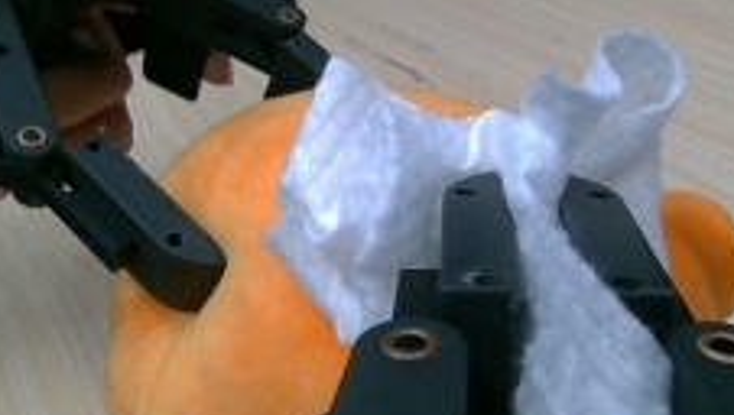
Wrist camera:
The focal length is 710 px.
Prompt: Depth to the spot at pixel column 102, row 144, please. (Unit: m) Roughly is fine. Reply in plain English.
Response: Roughly 0.15 meters.

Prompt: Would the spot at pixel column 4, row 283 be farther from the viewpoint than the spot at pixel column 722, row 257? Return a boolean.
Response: True

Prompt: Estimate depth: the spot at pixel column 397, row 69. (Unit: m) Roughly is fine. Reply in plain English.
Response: Around 0.41 meters.

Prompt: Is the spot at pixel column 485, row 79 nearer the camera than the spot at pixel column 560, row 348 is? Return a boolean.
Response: False

